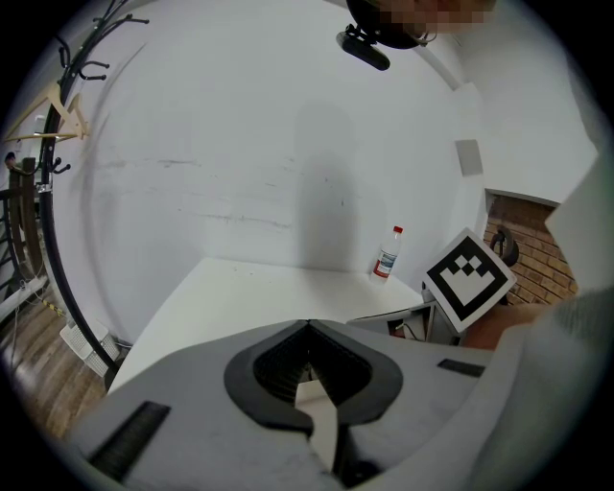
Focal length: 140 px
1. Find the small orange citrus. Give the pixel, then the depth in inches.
I can't tell, because I don't see any small orange citrus.
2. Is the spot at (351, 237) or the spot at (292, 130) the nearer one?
The spot at (292, 130)
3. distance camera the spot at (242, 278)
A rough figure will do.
15 inches
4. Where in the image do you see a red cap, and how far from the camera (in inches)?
(398, 229), 19 inches
